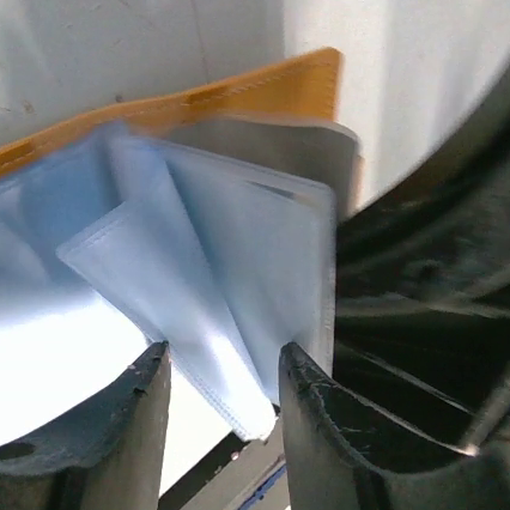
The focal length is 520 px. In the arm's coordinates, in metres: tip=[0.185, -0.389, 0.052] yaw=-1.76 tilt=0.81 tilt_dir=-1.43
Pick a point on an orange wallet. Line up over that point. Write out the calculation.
Orange wallet: at (291, 87)
Going straight down, the gripper lands at: (219, 349)
Gap right in the picture: about 0.072 m
Gap up in the picture: about 0.053 m
Picture right, in the arm's axes = (cos(yaw), sin(yaw)) = (cos(-1.76), sin(-1.76)) = (-0.188, -0.982)
Picture up, in the arm's axes = (-sin(yaw), cos(yaw)) = (0.982, -0.188)
Move = gap right * picture right + gap up * picture up = 0.072 * (-0.188, -0.982) + 0.053 * (0.982, -0.188) = (0.039, -0.081) m
Goal = tip + move = (0.185, -0.389) + (0.039, -0.081) = (0.224, -0.470) m
Length of the move = sqrt(0.039^2 + (-0.081)^2) = 0.090 m
Lined up to begin with (within 0.02 m)? 0.090 >= 0.02, so no
